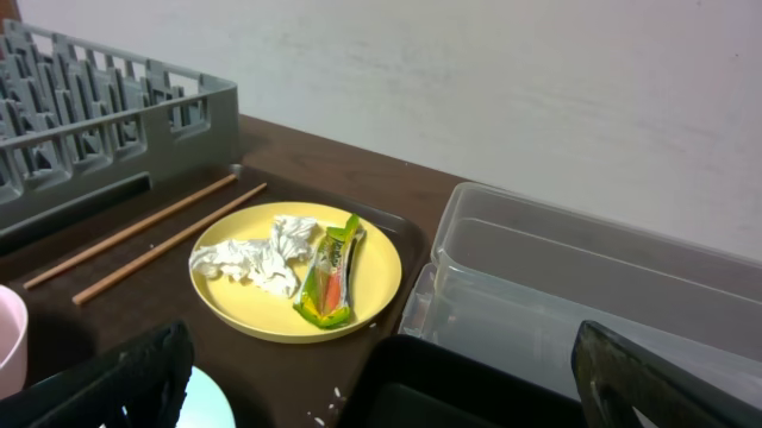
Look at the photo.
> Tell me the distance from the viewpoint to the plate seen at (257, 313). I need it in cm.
30.7 centimetres
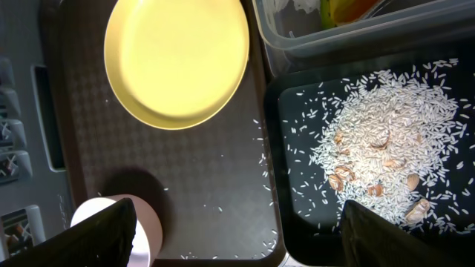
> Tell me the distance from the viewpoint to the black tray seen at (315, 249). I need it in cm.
25.6 centimetres
